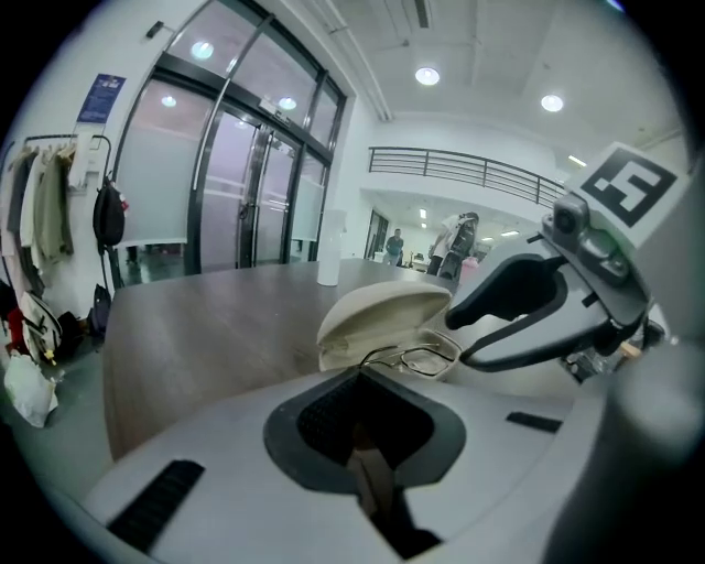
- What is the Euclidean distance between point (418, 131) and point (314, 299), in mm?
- 5140mm
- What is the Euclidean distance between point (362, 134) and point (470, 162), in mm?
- 2670mm
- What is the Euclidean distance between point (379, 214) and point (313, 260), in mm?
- 3317mm
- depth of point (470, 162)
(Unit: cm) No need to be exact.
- 293cm
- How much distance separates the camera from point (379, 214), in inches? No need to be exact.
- 223in
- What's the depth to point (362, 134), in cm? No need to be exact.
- 330cm
